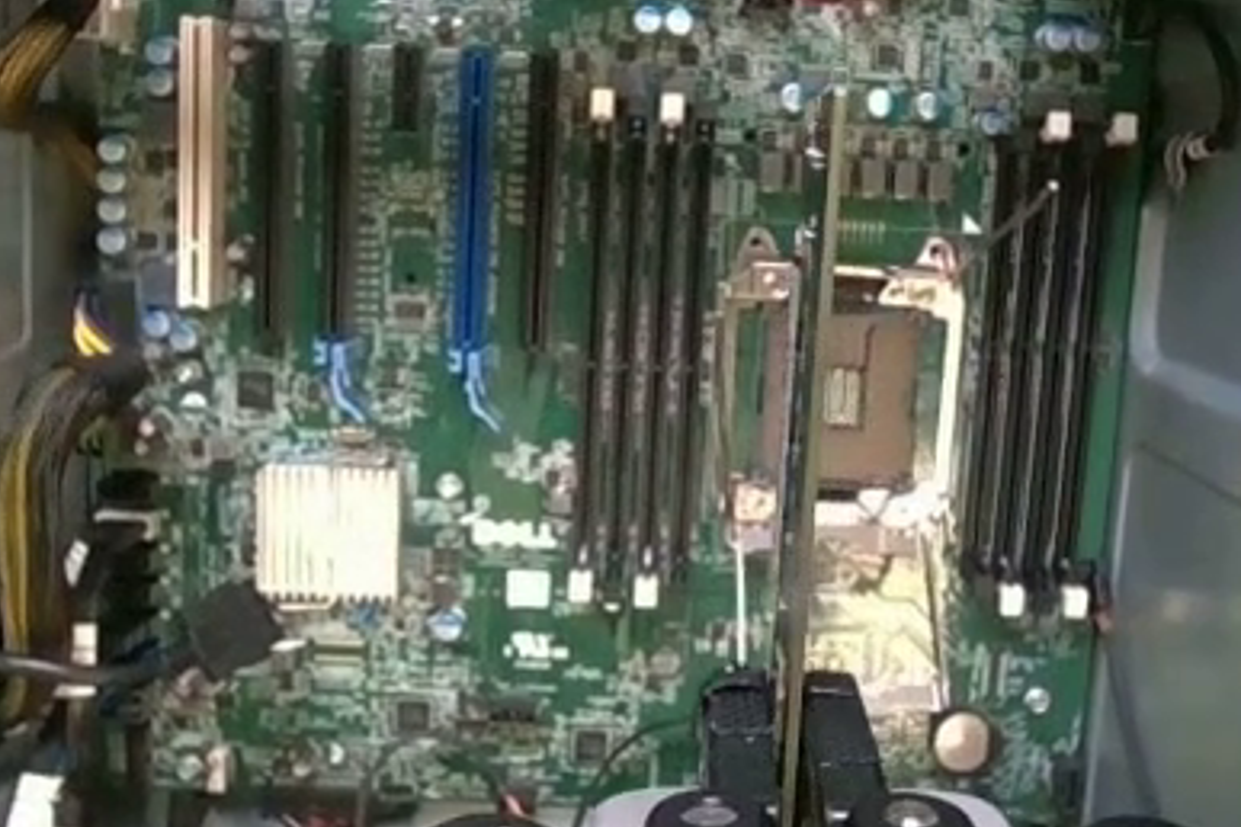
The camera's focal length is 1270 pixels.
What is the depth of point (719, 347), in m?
0.394
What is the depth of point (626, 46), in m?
0.382
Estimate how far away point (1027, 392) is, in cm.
39.8
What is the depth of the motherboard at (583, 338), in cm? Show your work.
Physical span ≈ 30.4 cm
Endpoints: (138, 334), (1119, 345)
Span in the image = √((1119 − 138)² + (345 − 334)²) = 981 px
Distance from the camera = focal length × physical span ÷ span in the image = 1270 × 30.4 ÷ 981 = 39.4 cm
